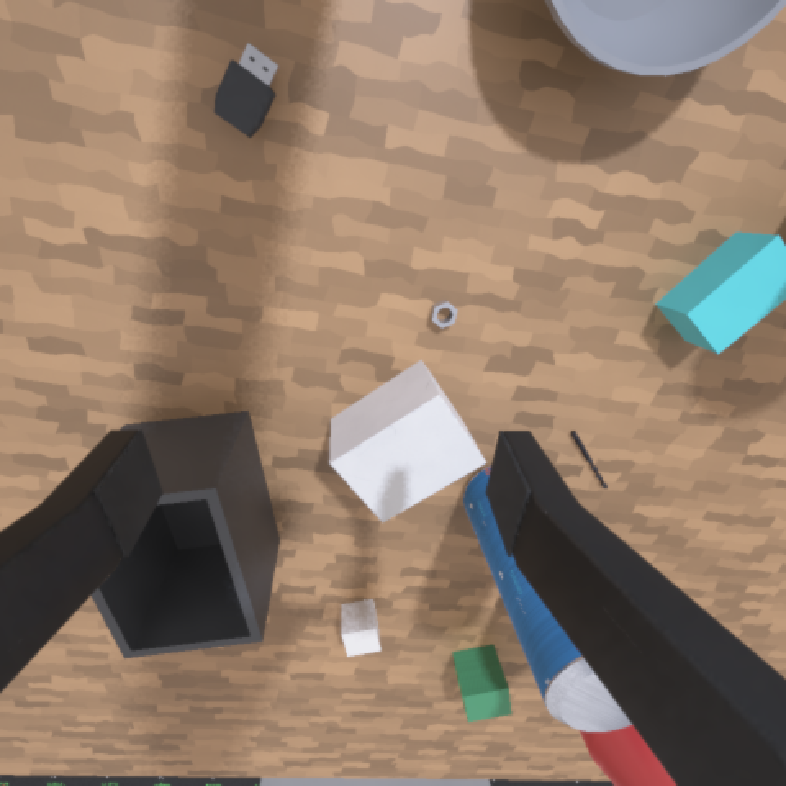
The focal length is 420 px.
To be level with the cube at pixel (x=359, y=627), the gripper must still advance 0.078 m.
Relative to my fingers, the nut is on my right.
Relative to the end effector, the block at pixel (x=732, y=290) falls on the right.
